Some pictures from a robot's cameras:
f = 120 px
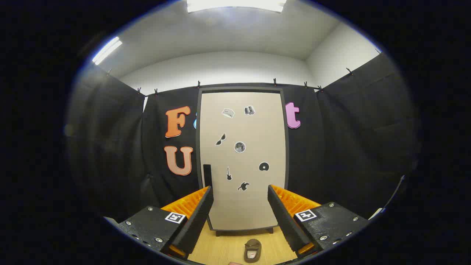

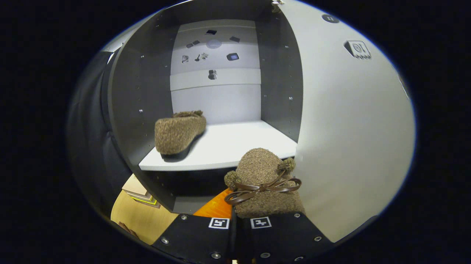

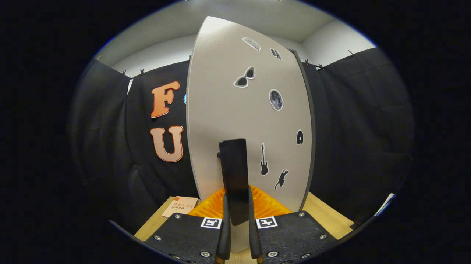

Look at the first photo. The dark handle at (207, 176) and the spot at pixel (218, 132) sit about 0.20 meters from each other.
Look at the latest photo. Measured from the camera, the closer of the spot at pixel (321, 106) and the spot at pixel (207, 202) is the spot at pixel (207, 202).
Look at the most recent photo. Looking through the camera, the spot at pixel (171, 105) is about 0.76 meters away.
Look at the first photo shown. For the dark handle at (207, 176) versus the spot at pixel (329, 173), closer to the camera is the dark handle at (207, 176).
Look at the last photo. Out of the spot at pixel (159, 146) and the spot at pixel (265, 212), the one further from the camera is the spot at pixel (159, 146).
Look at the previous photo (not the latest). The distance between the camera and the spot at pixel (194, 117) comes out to 0.25 meters.
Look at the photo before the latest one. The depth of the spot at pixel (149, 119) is 0.24 meters.
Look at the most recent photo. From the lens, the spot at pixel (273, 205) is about 0.09 meters away.
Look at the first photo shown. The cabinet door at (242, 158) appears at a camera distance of 0.46 meters.
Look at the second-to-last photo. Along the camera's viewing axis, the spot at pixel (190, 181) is 0.36 meters out.
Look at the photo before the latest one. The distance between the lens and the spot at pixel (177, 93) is 0.38 meters.
